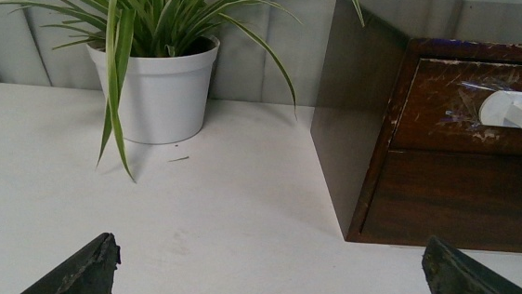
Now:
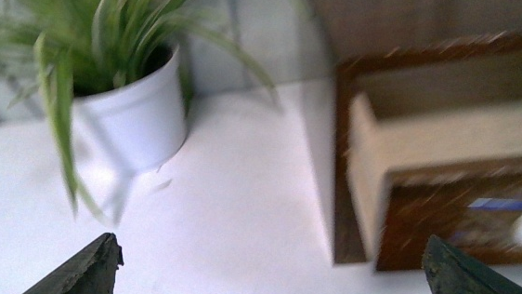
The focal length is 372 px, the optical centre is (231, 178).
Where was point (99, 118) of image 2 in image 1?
[141, 78]
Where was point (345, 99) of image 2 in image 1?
[408, 72]
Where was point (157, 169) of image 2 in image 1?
[175, 146]
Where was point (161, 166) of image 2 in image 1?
[178, 144]
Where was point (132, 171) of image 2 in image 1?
[151, 140]
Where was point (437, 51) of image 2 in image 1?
[483, 48]
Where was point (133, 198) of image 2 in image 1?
[150, 164]
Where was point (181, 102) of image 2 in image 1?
[209, 91]
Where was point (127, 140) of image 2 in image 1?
[158, 109]
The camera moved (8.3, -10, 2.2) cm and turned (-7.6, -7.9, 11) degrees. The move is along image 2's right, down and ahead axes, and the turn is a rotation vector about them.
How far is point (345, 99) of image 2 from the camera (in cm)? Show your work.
Match in image 1: (408, 72)
Lens distortion: small
Corrected for the turn = (408, 72) rotated by (7.6, 7.9, -11) degrees = (456, -37)
Parallax in y = -37 − 99 = -136 px
Pixels from centre = -37 − 178 = -215 px
Depth = (focal length × move down − pixels from centre × move ahead) / parallax = (372 × (-10) − (-215) × 2.2) / (-136) = (-3720 − (-473)) / (-136) = -3247 / (-136) = 23.9 cm
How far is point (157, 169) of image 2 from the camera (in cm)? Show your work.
Match in image 1: (175, 146)
Lens distortion: small
Corrected for the turn = (175, 146) rotated by (7.6, 7.9, -11) degrees = (216, 103)
Parallax in y = 103 − 169 = -66 px
Pixels from centre = 103 − 178 = -75 px
Depth = (focal length × move down − pixels from centre × move ahead) / parallax = (372 × (-10) − (-75) × 2.2) / (-66) = (-3720 − (-165)) / (-66) = -3555 / (-66) = 53.9 cm
